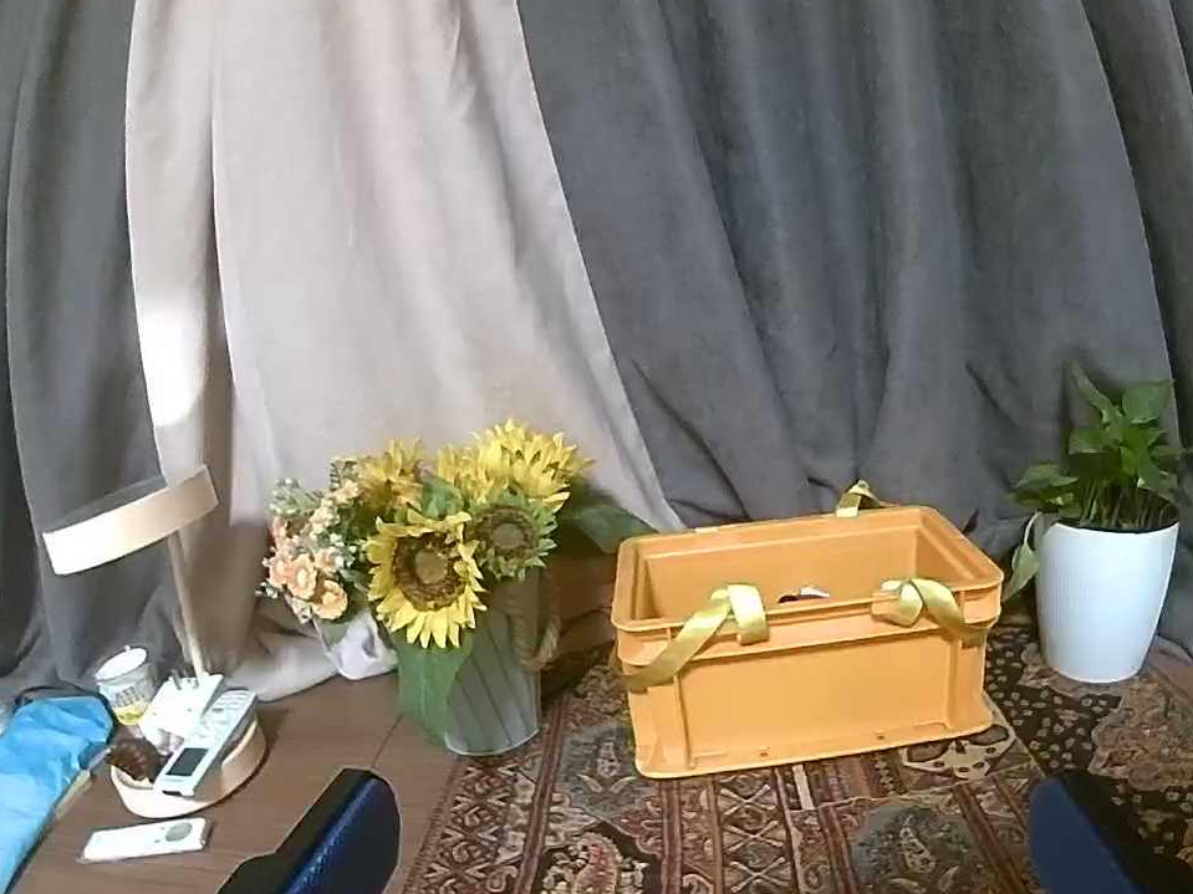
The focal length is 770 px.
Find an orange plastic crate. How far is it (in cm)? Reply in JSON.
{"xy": [806, 658], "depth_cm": 56.2}
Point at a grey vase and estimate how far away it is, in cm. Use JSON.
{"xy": [500, 686], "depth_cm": 61.7}
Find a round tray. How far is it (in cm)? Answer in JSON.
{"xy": [210, 787], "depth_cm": 56.5}
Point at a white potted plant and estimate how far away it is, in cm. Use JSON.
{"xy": [1102, 571], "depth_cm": 59.3}
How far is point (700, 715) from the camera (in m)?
0.578
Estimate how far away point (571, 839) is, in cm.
53.2
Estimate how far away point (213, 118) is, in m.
0.538
